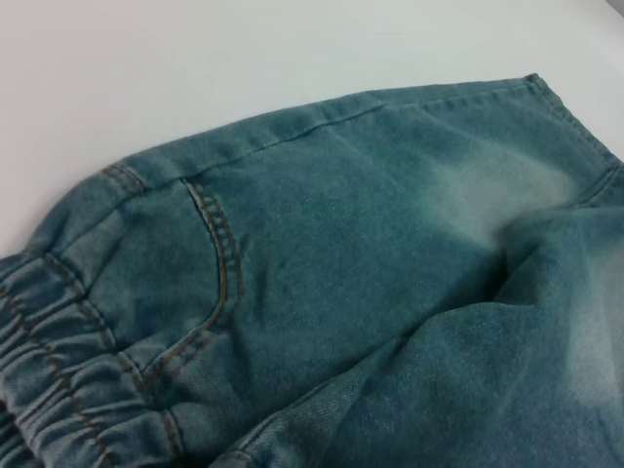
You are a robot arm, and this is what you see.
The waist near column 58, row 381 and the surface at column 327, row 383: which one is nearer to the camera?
The waist near column 58, row 381 is in front.
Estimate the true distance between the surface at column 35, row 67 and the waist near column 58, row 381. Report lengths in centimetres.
Straight line: 16.7 cm.
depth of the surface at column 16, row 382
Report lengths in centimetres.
That's 20.3 cm.
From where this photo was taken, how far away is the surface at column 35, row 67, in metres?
I'd say 0.297 m.
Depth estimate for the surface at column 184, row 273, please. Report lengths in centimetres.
26.0 cm from the camera.
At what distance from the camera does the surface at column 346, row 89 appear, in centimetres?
Maybe 40.2 cm.
